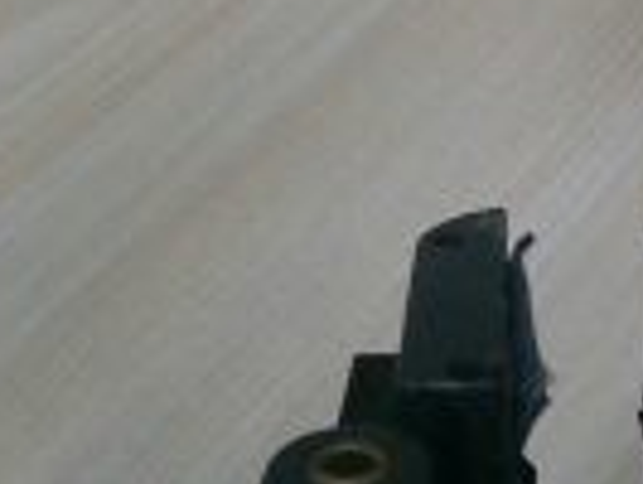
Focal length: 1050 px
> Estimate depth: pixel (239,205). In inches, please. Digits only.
6.9
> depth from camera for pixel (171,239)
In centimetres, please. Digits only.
17.3
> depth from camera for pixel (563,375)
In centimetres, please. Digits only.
15.7
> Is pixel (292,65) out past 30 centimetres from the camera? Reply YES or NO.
NO
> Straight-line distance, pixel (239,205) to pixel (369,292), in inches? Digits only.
1.1
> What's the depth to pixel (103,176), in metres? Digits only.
0.179
